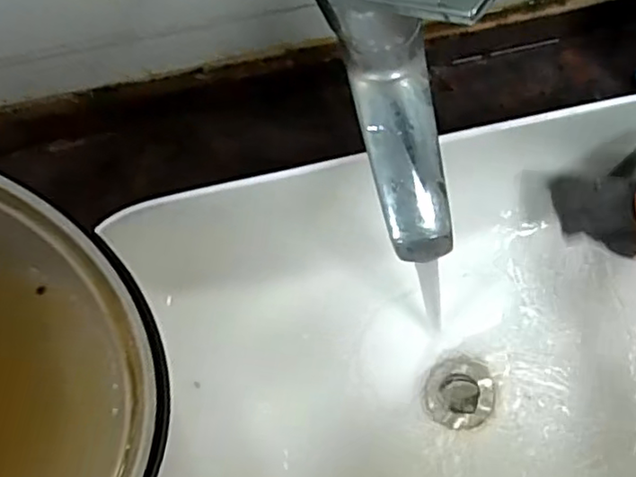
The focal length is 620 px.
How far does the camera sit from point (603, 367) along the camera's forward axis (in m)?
0.48

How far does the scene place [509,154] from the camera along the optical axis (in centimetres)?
50.3

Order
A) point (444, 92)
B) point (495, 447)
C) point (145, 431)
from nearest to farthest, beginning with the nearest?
point (145, 431), point (495, 447), point (444, 92)

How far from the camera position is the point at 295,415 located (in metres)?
0.52

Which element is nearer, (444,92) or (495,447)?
(495,447)

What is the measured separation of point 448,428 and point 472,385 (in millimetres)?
41

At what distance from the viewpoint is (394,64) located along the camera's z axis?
33.2cm

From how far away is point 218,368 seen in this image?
524mm

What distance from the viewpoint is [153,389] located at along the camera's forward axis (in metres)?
0.41

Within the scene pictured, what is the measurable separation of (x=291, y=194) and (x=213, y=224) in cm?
6.5

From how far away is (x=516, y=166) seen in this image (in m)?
0.50

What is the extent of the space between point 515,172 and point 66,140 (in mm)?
387

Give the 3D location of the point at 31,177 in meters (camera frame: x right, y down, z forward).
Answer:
(-0.240, -0.050, 0.631)

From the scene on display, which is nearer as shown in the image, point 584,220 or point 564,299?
point 584,220

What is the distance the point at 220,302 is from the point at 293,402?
10.0cm

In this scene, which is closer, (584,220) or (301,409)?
(584,220)

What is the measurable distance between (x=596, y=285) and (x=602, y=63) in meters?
0.22

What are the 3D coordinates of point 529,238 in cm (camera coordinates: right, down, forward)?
(18.0, -0.1, 50.8)

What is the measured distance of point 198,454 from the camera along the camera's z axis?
1.650 ft

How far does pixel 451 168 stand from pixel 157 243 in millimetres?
235

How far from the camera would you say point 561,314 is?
497mm

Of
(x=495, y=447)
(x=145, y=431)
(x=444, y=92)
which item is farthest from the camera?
(x=444, y=92)

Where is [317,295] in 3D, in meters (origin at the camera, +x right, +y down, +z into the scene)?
(0.002, 0.049, 0.534)
